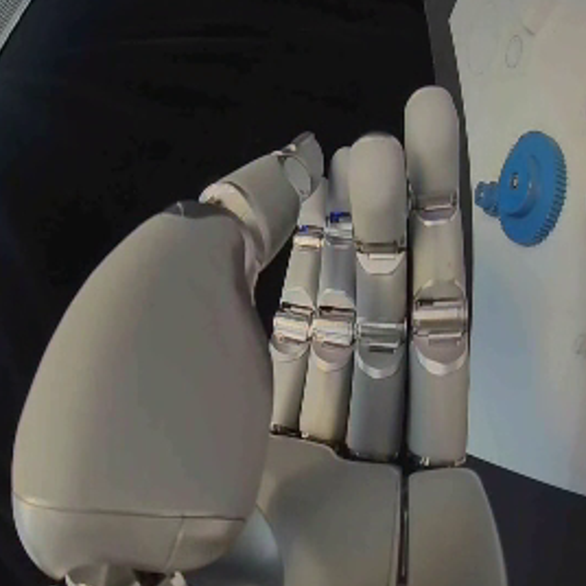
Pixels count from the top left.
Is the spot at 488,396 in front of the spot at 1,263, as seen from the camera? Yes.
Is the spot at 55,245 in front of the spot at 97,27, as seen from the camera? Yes.
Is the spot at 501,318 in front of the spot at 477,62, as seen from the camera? Yes.
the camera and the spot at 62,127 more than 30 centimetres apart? Yes.
